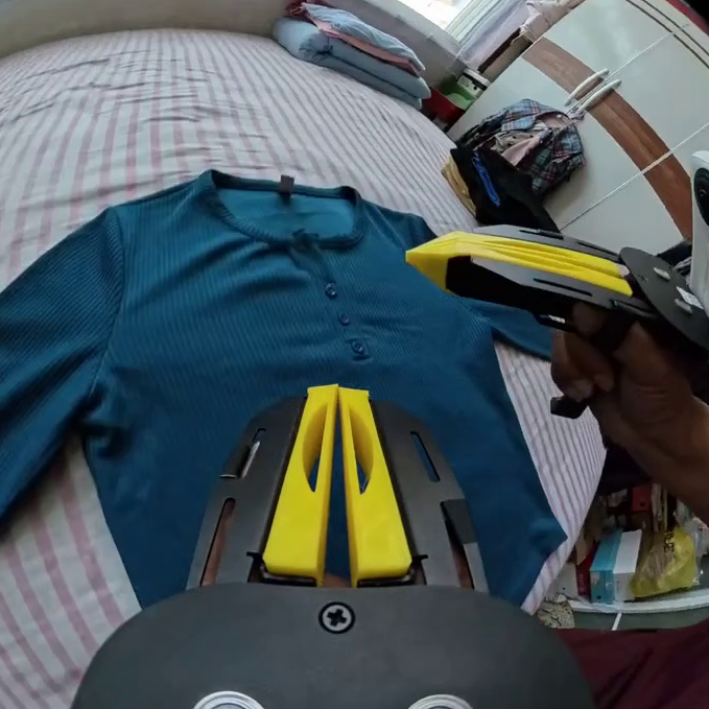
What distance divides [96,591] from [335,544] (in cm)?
23.7

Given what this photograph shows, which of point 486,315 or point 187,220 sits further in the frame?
point 486,315

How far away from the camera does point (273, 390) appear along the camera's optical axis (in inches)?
11.28

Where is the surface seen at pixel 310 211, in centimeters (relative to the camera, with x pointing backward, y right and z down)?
(-42.7, -6.4, -22.2)

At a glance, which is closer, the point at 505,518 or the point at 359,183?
the point at 505,518

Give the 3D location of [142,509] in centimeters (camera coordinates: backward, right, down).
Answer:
(-18.6, -18.0, 12.8)

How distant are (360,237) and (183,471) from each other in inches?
16.16

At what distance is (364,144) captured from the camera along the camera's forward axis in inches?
25.83

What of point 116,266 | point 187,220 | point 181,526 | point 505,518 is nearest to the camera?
point 181,526

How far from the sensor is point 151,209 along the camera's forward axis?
0.295 metres

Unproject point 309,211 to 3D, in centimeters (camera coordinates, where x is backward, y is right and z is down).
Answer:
(-42.6, -6.5, -22.2)

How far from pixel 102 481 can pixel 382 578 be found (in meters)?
0.258

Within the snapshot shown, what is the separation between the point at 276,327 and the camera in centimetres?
31.7

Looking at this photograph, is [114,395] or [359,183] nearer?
[114,395]

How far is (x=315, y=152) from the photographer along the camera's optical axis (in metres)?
0.520

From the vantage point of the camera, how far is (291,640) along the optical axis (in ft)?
0.118

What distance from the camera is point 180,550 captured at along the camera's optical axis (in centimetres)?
18.6

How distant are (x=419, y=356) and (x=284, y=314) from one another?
200mm

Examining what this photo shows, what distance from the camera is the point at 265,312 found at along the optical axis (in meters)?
0.317

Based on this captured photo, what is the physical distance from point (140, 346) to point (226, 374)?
0.295ft

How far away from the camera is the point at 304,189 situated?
0.438 m

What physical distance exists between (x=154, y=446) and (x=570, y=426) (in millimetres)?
860

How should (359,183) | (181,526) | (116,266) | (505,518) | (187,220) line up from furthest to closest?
(359,183) → (505,518) → (187,220) → (116,266) → (181,526)
